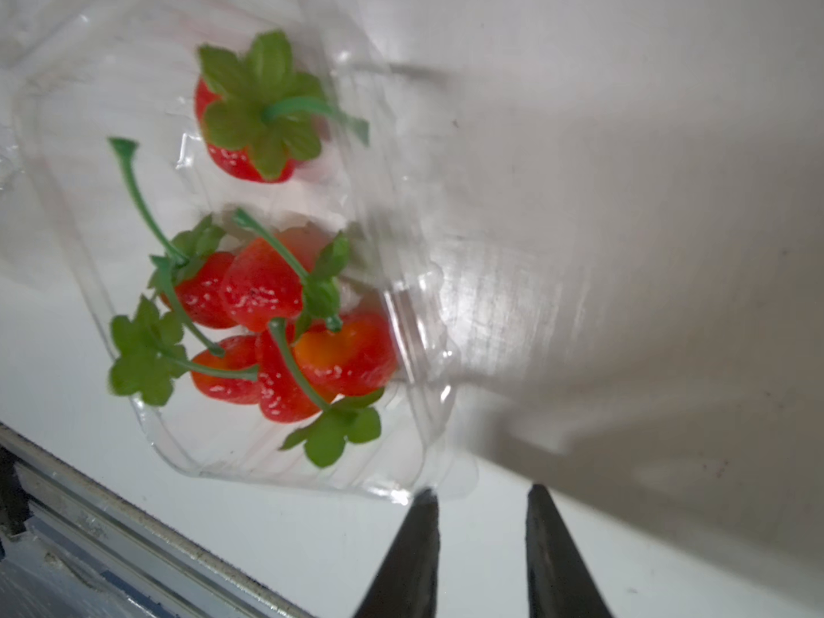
> Robot, how far are your fingertips from the red strawberry near (238, 391), in cm? Tell me briefly.
The gap is 7 centimetres.
> Is the target, the container near (120, 83), left or right of where the fingers are? Tell me briefly.
The container near (120, 83)? left.
> The container near (120, 83): still ahead of the fingertips after they advance 5 centimetres in the direction they face? Reply YES or NO.
YES.
> Which direction, left or right, aligns the end effector with the round strawberry near (349, 360)? Tell me briefly.
Left, no doubt.
